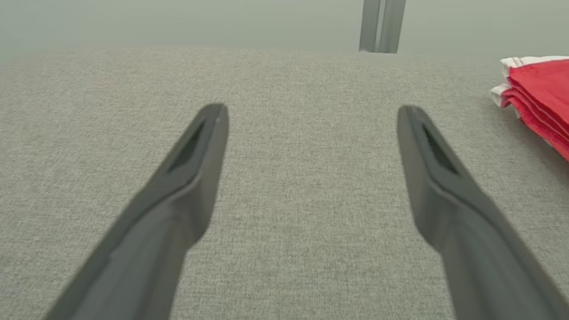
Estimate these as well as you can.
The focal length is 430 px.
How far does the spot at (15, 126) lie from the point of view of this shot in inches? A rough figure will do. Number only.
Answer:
14
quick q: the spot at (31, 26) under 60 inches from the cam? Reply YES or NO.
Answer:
YES
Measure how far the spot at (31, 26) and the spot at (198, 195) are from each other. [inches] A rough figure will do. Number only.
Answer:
36
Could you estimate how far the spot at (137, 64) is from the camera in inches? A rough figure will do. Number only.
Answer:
18
